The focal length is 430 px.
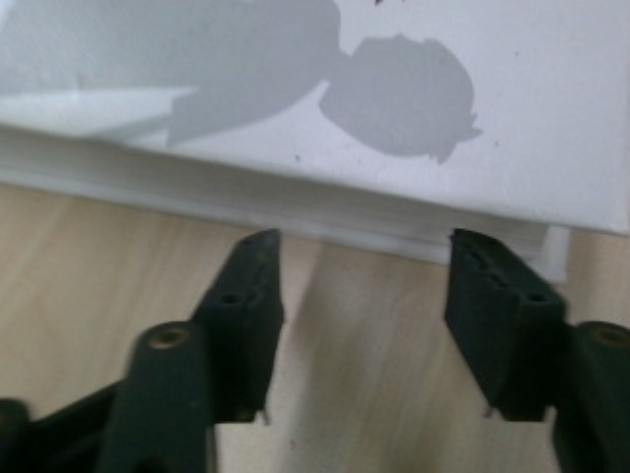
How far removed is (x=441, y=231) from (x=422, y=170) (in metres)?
0.025

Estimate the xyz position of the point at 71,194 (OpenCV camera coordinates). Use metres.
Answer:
(-0.080, -0.014, 0.142)

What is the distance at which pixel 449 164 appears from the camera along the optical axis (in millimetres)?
84

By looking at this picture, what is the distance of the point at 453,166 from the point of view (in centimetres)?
8.4

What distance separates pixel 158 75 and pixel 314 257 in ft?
0.194

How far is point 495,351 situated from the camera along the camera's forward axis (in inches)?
2.93

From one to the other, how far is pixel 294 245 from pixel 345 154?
3.6 cm

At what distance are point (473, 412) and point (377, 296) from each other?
0.039 meters

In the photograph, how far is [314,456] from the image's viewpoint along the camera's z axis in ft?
0.369

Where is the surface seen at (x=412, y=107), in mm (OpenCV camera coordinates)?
(20, -27, 88)

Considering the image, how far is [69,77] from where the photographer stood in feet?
0.323

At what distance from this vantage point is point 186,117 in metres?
0.093

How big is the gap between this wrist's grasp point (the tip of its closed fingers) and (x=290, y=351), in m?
0.033

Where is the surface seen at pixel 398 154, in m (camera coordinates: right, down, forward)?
(0.017, -0.016, 0.086)

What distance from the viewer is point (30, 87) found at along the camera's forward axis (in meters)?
0.099

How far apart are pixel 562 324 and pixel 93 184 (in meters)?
0.131

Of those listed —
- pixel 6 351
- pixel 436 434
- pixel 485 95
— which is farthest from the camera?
pixel 6 351

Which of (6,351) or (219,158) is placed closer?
(219,158)

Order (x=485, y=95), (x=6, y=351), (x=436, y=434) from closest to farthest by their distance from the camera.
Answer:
(x=485, y=95) < (x=436, y=434) < (x=6, y=351)

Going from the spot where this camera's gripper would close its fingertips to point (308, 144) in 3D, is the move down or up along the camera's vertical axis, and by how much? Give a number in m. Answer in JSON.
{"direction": "up", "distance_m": 0.026}

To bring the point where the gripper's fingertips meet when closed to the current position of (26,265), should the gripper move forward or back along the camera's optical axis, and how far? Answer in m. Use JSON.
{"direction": "forward", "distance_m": 0.030}

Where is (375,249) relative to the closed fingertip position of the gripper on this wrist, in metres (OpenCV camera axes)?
(0.004, -0.004, 0.002)

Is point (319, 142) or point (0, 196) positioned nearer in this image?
point (319, 142)

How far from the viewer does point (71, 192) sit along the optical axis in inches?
5.57

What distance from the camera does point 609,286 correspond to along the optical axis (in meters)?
0.113

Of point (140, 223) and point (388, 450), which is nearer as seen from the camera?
point (388, 450)

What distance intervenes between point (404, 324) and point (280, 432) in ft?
0.147
